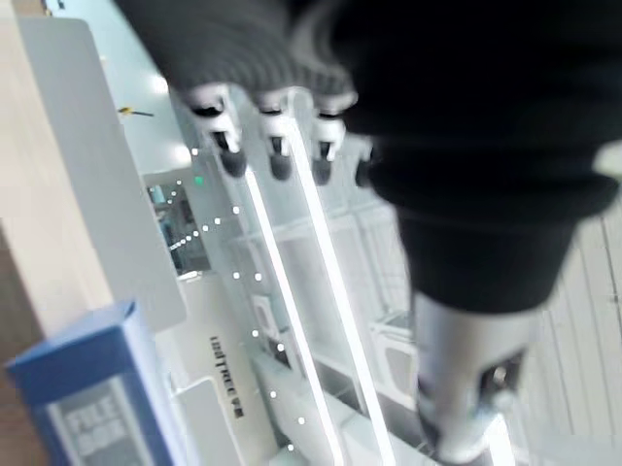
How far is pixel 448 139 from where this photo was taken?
51mm

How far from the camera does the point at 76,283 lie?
0.656 feet

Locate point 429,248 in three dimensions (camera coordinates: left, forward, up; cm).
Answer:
(-2.5, 6.5, -0.1)

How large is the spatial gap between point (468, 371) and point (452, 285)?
60 millimetres

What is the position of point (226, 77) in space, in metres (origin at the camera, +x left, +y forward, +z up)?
(0.022, 0.071, 0.040)

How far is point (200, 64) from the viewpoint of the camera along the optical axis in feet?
0.21

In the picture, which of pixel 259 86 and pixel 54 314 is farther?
pixel 54 314

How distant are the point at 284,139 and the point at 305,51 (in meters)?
0.10

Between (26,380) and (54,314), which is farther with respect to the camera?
(54,314)

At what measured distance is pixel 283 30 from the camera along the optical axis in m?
0.06

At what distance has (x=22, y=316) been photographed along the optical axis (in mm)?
123

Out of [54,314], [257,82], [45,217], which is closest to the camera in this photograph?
[257,82]

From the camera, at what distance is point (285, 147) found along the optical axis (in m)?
0.15

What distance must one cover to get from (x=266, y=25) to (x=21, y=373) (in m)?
0.14

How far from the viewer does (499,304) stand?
0.205 feet

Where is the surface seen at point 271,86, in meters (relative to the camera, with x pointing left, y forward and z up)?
(0.012, 0.075, 0.040)

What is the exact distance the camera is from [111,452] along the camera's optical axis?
0.11 metres

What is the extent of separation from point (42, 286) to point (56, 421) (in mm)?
66

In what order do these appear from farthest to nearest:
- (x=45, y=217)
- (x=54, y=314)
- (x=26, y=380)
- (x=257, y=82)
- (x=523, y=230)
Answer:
(x=45, y=217)
(x=54, y=314)
(x=26, y=380)
(x=257, y=82)
(x=523, y=230)

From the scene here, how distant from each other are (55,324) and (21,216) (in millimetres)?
58

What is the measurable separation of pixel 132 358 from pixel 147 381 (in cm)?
1.1

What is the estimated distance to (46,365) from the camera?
10.5cm

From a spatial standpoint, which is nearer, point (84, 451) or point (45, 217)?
point (84, 451)
